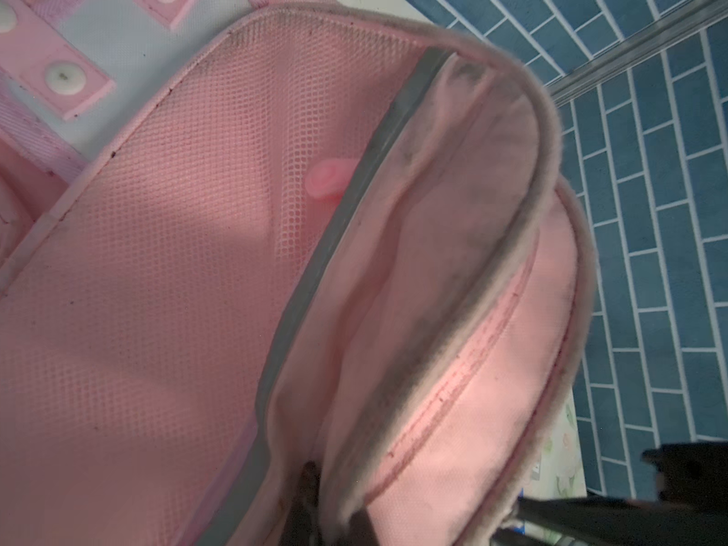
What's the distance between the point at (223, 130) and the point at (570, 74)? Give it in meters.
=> Somewhere around 0.777 m.
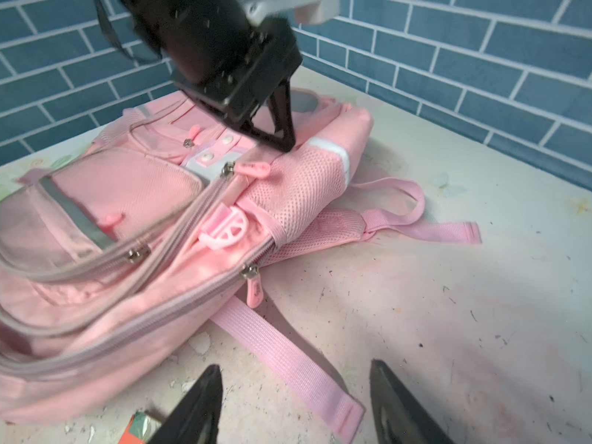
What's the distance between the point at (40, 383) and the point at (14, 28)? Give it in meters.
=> Somewhere around 0.555 m.
